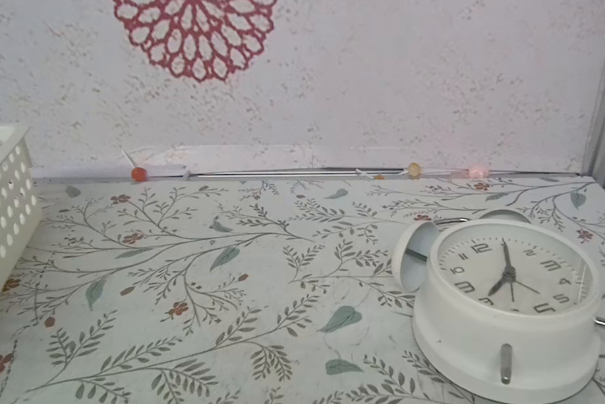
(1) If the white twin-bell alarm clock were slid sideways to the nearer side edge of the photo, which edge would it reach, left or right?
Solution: Right.
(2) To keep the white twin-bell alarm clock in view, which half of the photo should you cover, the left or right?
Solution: Left.
